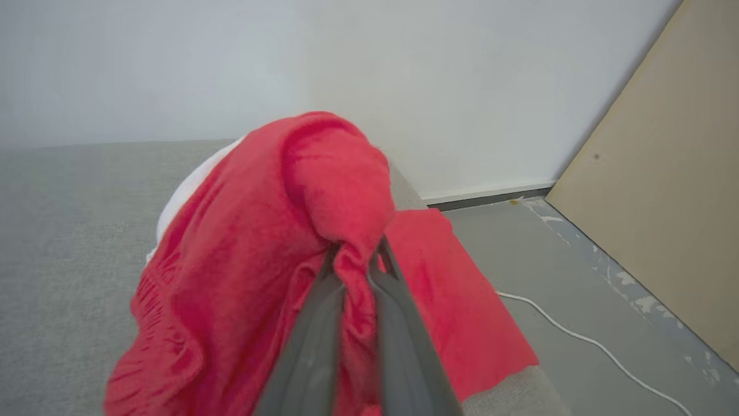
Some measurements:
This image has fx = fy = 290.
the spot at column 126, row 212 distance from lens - 22.7 cm
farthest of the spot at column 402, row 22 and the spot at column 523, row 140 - the spot at column 523, row 140
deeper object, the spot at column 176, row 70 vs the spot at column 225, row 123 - the spot at column 225, row 123
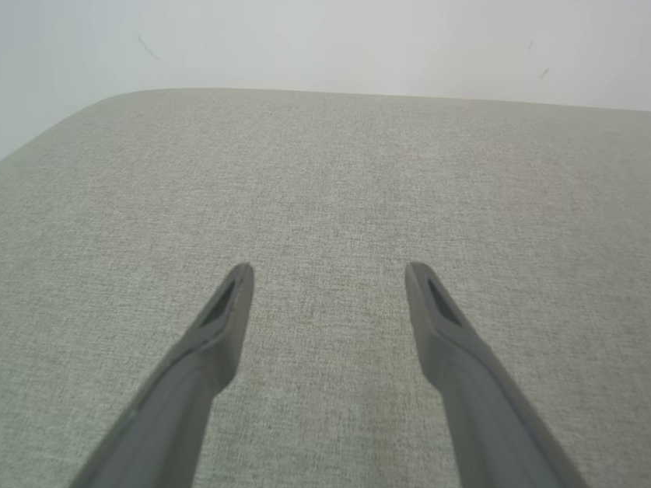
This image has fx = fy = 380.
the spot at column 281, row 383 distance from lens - 16.0 cm
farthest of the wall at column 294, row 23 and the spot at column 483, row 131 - the wall at column 294, row 23
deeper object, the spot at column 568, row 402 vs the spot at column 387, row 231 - the spot at column 387, row 231
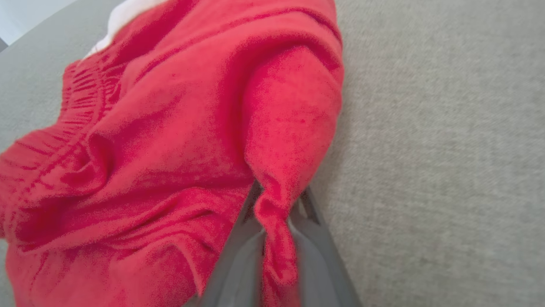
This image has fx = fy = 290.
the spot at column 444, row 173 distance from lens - 10.3 cm
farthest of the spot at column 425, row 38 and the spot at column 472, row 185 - the spot at column 425, row 38
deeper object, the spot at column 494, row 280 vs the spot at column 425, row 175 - the spot at column 425, row 175
